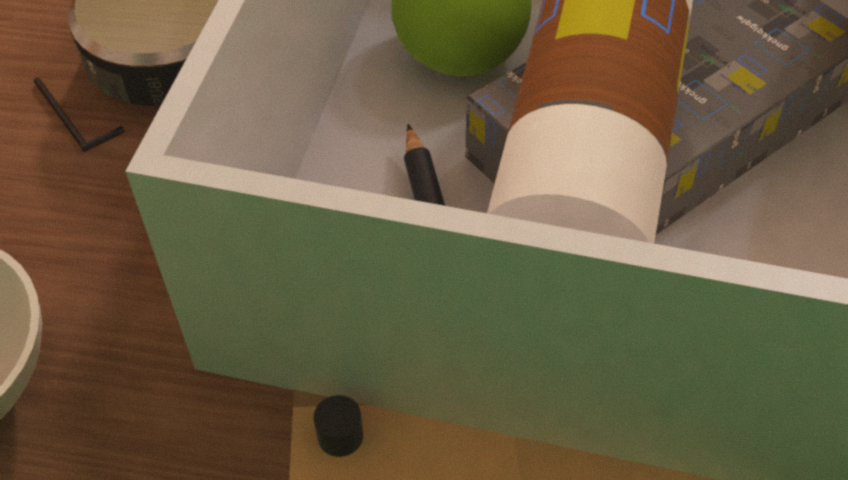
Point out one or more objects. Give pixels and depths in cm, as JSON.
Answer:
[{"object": "cap", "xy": [338, 425], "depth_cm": 40.2}]

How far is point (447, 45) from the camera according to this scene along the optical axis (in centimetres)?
49.4

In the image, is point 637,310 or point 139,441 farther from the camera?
point 139,441

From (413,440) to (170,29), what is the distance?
228mm

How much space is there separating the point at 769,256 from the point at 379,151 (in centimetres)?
17.8

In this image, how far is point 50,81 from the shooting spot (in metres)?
0.539

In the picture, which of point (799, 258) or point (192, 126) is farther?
point (799, 258)

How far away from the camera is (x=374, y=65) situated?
53.8cm

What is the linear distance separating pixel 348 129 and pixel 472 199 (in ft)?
0.235

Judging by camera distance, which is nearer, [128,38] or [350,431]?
[350,431]

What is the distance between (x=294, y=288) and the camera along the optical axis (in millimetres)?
372

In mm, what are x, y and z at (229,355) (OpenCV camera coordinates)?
(-75, 45, 421)

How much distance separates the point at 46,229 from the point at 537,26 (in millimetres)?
231

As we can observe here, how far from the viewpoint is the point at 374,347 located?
389mm

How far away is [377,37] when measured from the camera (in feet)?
1.805

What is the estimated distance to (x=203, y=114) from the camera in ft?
1.222

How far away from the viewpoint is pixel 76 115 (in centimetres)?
52.4

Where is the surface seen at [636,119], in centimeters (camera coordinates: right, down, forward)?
(7.5, -4.2, 38.3)
